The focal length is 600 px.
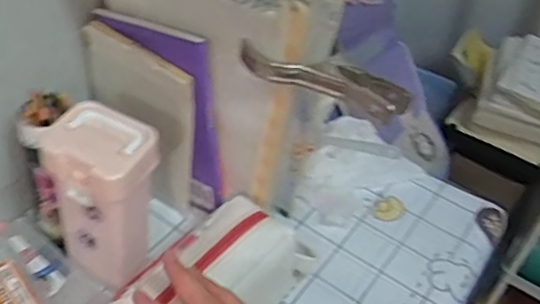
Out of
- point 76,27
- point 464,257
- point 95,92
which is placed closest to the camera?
point 76,27

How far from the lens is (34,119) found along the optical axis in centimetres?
50.9

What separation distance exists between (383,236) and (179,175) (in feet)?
0.782

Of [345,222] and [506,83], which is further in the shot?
[506,83]

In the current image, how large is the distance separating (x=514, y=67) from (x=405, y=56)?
0.701 ft

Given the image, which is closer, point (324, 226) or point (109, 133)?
point (109, 133)

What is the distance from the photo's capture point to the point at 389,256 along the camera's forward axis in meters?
0.671

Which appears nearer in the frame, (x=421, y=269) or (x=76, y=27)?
(x=76, y=27)

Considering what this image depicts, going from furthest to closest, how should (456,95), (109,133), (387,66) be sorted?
(456,95) → (387,66) → (109,133)

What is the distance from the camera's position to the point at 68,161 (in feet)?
1.532

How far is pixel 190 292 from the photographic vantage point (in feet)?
1.424

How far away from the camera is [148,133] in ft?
1.621

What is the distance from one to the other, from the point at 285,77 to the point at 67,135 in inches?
7.31

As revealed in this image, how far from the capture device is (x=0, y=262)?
525 millimetres

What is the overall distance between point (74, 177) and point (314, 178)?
33.6 cm

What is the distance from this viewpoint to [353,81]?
49.9 centimetres

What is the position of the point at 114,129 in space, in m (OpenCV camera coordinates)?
(-0.130, -0.019, 0.493)

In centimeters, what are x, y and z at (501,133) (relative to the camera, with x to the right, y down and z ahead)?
(43.7, -3.7, 120.4)

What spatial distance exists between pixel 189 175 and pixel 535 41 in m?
0.896

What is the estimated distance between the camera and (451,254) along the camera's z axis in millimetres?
691

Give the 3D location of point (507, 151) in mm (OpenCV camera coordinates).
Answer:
(453, -2, 1218)

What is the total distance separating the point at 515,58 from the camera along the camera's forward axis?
1.187 metres

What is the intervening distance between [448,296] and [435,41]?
1.361m
